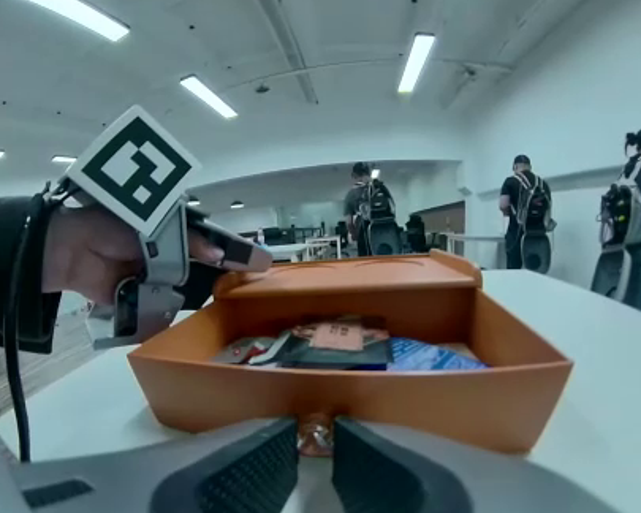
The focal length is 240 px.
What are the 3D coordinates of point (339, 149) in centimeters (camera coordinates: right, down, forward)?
(34.5, -197.9, 432.4)

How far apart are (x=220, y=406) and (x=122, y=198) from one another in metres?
0.140

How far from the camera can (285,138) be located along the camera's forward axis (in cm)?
440.4

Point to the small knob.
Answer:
[312,436]

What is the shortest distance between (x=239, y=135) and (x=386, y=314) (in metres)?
5.182

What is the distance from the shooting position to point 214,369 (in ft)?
0.351

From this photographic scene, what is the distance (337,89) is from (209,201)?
404.5 cm

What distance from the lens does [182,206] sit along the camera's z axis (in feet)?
0.509

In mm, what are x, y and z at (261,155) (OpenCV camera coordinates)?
(-1120, -1972, 4517)

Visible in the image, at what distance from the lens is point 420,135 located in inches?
159.26

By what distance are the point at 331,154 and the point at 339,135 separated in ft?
1.242

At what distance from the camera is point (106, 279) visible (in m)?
0.144

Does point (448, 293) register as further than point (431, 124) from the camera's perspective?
No

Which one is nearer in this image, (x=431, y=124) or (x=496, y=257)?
(x=496, y=257)

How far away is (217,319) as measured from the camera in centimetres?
21.2

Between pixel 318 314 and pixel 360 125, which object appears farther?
pixel 360 125

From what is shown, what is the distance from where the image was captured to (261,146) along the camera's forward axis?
448.0cm

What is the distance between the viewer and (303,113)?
4.261 meters
